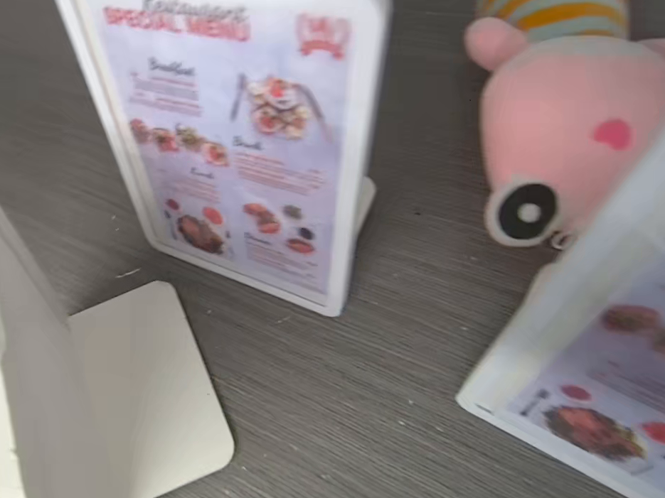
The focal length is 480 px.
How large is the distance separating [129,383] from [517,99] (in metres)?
0.315

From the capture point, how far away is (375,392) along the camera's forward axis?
34.4 cm

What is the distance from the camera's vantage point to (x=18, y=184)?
1.423 feet

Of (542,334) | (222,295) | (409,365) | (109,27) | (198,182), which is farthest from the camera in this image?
(222,295)

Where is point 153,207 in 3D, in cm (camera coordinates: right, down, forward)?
(-13.3, -3.0, 34.0)

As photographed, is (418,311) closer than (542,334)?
No

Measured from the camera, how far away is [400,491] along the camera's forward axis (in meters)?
0.322

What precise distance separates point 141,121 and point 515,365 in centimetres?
24.1

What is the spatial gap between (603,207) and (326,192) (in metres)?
0.112

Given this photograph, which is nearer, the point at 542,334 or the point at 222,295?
the point at 542,334

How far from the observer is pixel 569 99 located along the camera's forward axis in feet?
1.072

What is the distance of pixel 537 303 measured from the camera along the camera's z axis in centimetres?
25.6

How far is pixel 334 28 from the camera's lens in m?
0.203

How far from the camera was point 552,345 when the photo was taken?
264 millimetres

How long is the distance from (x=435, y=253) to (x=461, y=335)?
56 mm

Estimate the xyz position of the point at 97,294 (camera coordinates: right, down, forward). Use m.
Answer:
(-0.204, 0.037, 0.383)

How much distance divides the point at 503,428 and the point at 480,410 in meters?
0.014

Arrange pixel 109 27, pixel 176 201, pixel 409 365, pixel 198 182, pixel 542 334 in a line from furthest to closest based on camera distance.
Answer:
1. pixel 409 365
2. pixel 176 201
3. pixel 198 182
4. pixel 542 334
5. pixel 109 27

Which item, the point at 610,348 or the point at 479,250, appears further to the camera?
the point at 479,250

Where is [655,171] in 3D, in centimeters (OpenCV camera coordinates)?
(9.7, -2.2, 19.8)

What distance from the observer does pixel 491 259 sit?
37.4 cm

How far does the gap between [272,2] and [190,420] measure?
0.263m

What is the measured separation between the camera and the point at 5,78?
0.494 m
